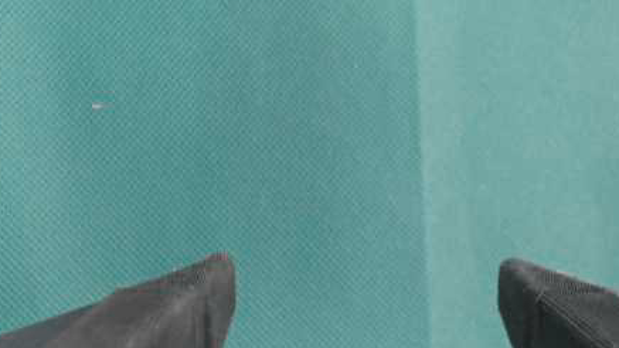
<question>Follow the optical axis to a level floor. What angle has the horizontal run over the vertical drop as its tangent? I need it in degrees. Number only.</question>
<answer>9</answer>
